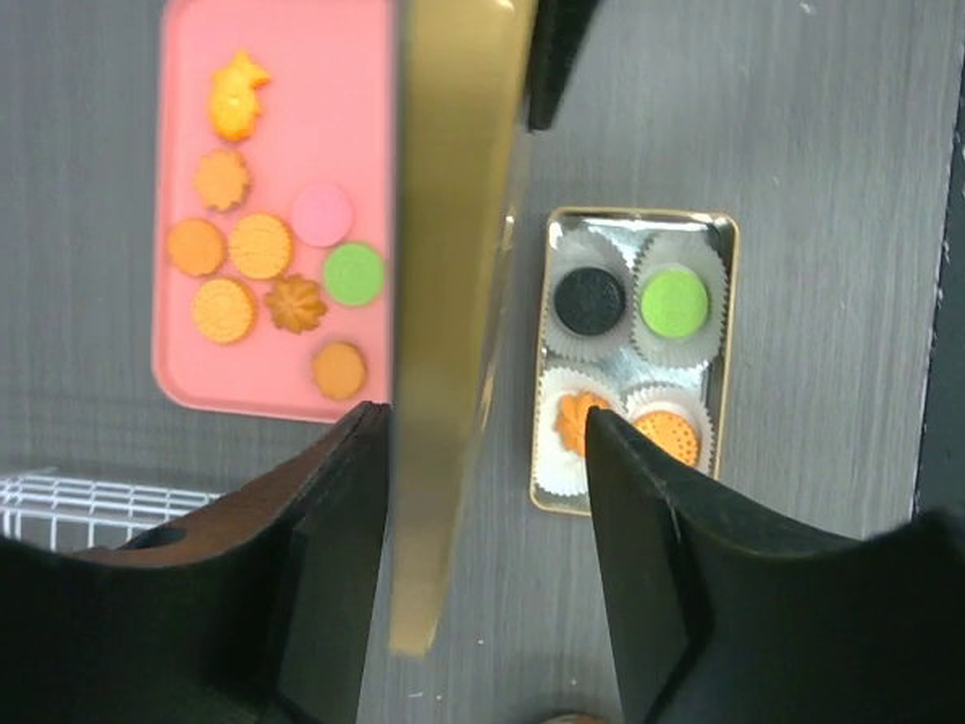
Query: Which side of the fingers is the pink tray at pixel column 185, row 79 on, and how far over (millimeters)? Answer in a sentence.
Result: The off-center distance of the pink tray at pixel column 185, row 79 from the gripper centerline is 222 mm left.
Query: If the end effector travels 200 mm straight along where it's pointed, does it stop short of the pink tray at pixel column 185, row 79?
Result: yep
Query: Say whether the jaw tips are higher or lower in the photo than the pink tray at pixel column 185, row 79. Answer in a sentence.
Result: The jaw tips are lower in the photo.
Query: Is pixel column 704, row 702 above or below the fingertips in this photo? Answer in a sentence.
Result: In the photo, pixel column 704, row 702 is below the fingertips.
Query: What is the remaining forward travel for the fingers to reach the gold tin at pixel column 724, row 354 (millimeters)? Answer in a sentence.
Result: In the pointing direction, the distance still to close between the jaws and the gold tin at pixel column 724, row 354 is 161 mm.
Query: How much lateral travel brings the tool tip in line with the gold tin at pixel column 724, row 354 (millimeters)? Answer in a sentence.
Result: To line the gripper up with the gold tin at pixel column 724, row 354, it needs to move 143 mm right.
